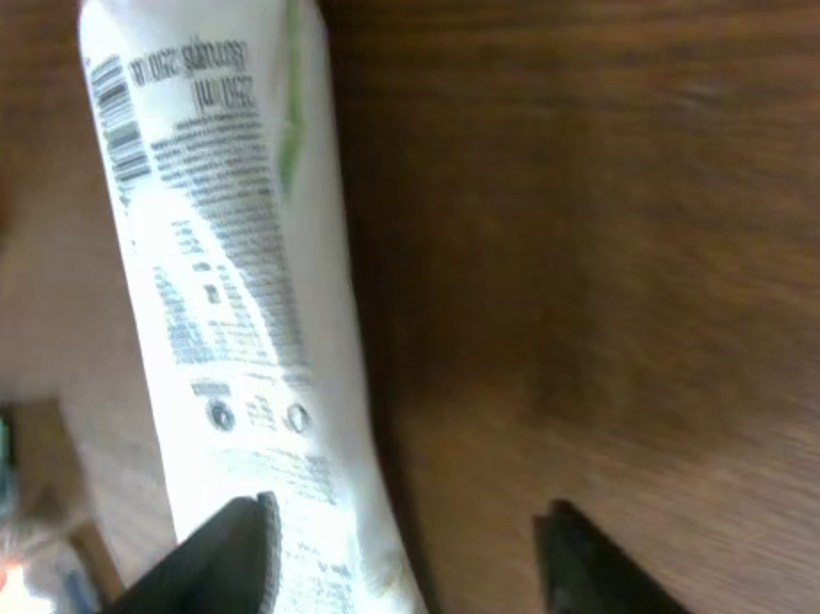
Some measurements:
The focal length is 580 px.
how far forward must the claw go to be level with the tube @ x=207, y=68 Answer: Approx. 1.7 inches
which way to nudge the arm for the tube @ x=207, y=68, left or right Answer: Left
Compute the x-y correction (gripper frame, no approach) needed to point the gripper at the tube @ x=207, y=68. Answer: Left 1.4 inches / up 2.7 inches
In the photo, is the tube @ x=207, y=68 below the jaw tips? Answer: No
